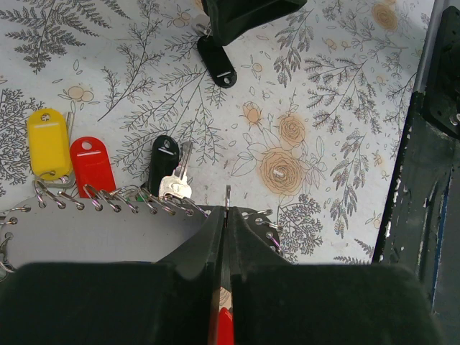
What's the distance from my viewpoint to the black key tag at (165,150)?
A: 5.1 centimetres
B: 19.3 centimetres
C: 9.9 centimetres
B: 19.3 centimetres
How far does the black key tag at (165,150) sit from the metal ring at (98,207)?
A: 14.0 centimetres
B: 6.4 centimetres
B: 6.4 centimetres
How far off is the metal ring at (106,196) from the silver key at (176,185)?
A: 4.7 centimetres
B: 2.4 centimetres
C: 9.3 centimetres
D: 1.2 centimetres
A: 4.7 centimetres
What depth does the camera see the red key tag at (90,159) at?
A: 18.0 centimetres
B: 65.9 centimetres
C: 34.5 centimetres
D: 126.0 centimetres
A: 18.0 centimetres
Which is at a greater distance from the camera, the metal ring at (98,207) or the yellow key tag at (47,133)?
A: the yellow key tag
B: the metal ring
A: the yellow key tag
